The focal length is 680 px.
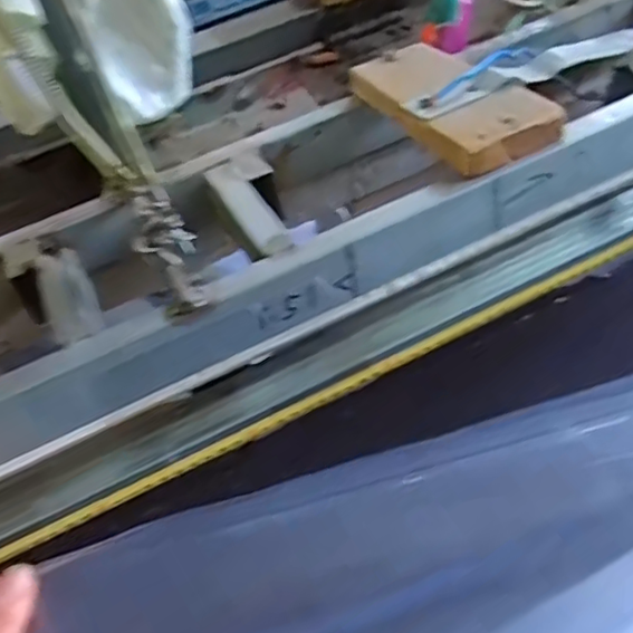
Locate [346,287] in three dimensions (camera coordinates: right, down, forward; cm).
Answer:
(1.7, -1.6, 38.8)

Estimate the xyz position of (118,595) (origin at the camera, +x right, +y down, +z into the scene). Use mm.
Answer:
(-109, 155, 379)

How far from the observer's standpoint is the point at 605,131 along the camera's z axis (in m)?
0.404

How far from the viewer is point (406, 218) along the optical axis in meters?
0.380

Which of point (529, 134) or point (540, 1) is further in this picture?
point (540, 1)

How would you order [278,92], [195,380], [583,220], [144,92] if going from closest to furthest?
[195,380], [144,92], [583,220], [278,92]

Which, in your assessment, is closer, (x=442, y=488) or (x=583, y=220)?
(x=442, y=488)

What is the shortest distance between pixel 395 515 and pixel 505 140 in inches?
8.89

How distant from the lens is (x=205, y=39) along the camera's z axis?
0.610 meters

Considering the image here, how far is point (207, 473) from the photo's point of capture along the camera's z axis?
1.422 ft

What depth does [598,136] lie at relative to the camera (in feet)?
1.332

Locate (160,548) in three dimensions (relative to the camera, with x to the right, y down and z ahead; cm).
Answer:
(-8.9, 13.3, 38.9)

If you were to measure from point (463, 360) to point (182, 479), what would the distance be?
8.27 inches

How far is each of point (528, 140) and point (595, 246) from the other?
131 mm

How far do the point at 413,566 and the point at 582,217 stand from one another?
0.270 meters

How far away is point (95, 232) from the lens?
47.2cm

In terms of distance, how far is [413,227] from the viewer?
1.265 feet

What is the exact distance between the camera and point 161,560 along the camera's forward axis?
38.8cm

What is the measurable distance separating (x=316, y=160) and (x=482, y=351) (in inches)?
7.63

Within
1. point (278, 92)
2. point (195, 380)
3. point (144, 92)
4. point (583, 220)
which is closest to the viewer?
point (195, 380)

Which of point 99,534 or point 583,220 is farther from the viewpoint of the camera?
point 583,220

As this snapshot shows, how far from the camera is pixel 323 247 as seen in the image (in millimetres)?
380

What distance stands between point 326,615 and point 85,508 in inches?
6.20
